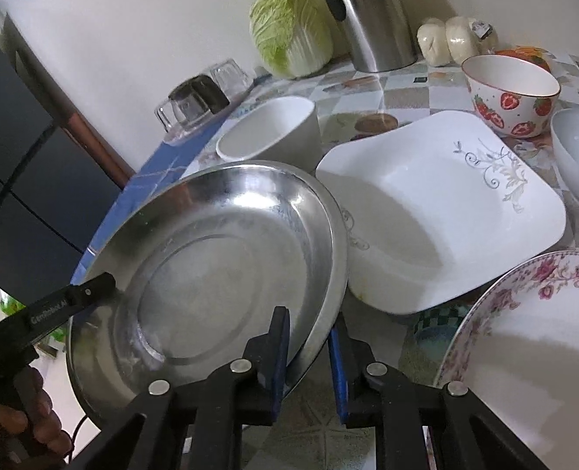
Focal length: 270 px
Input: Range to the spot at pixel x=124, y=184?
Output: about 135.7 centimetres
Input: Range to the spot at pixel x=239, y=154?
Output: about 30.5 centimetres
Input: Range to the spot at pixel x=343, y=69?
Output: about 45.0 centimetres
Input: Range to the spot at pixel x=320, y=59?
Output: about 44.0 centimetres
Input: Range to the spot at pixel x=254, y=170?
Output: about 21.2 centimetres
